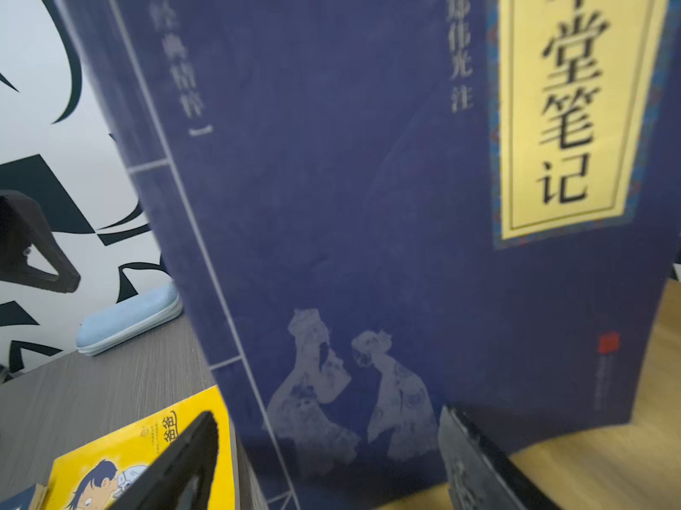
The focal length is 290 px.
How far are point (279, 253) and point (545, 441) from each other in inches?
4.60

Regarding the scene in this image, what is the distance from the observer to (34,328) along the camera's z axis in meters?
0.514

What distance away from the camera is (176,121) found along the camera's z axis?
60mm

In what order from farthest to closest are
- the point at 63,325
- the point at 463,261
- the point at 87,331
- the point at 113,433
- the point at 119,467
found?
the point at 63,325 → the point at 87,331 → the point at 113,433 → the point at 119,467 → the point at 463,261

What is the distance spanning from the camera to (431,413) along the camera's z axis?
9.5 cm

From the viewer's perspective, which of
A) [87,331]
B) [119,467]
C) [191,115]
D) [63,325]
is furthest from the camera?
[63,325]

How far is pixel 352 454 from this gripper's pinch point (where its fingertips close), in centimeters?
1.4

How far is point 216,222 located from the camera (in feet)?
0.226

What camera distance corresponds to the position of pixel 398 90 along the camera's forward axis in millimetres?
65

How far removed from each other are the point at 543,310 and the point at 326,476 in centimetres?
8.7

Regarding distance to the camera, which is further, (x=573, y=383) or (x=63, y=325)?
(x=63, y=325)

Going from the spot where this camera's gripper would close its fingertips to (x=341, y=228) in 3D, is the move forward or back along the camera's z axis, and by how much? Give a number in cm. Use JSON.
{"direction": "back", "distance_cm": 2.0}

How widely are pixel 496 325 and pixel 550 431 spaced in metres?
0.051

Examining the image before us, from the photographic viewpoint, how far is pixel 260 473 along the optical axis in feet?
0.302

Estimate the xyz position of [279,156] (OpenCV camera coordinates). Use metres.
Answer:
(-0.014, -0.021, 0.065)

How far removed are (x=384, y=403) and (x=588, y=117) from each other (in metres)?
0.092

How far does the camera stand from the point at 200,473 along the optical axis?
77 mm

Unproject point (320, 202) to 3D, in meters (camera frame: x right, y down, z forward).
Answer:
(-0.005, -0.012, 0.070)

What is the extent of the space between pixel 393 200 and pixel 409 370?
50 mm

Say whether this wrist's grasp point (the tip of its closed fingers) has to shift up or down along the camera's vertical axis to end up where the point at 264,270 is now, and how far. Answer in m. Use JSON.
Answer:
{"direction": "up", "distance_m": 0.048}

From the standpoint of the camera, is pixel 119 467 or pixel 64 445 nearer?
pixel 119 467

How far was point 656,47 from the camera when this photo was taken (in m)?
0.070

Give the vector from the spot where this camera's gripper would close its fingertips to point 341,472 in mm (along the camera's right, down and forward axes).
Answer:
(5, 18, 3)

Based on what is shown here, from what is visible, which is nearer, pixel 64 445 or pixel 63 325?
pixel 64 445

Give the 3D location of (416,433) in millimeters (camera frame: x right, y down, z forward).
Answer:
(25, 55, 95)

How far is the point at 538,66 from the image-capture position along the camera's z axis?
0.227ft

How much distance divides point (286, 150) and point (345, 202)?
0.018 metres
